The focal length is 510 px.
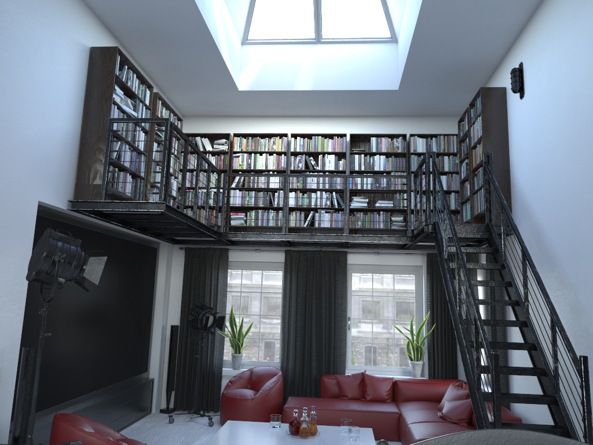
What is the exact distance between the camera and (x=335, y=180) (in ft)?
25.3

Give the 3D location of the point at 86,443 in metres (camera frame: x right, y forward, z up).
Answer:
(-1.56, 3.81, -1.79)

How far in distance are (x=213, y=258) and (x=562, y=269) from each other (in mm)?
4934

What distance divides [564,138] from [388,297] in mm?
3987

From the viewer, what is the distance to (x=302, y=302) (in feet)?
24.9

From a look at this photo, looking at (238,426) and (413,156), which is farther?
(413,156)

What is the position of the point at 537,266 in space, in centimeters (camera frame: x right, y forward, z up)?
(231, 491, -62)

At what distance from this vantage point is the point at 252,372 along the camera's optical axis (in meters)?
7.23

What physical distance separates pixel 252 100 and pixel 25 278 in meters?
4.29

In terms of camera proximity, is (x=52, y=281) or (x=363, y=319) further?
(x=363, y=319)

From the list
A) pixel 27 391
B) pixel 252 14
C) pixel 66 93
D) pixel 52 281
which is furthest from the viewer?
pixel 252 14

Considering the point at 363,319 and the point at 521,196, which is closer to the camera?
the point at 521,196

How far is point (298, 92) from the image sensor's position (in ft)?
23.9

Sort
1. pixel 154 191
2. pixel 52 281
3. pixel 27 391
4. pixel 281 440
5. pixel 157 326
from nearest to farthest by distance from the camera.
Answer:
pixel 52 281 < pixel 27 391 < pixel 281 440 < pixel 154 191 < pixel 157 326

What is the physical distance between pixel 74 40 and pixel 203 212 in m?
3.37

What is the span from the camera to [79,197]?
5.00m

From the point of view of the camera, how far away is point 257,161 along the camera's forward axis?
7.86 metres

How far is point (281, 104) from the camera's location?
774 cm

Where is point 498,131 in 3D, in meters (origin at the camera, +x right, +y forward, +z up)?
(2.30, 5.86, 0.80)

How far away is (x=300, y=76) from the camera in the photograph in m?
7.22

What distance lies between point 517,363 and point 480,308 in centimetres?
170

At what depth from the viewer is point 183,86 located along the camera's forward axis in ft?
23.6

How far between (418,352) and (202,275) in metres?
3.37
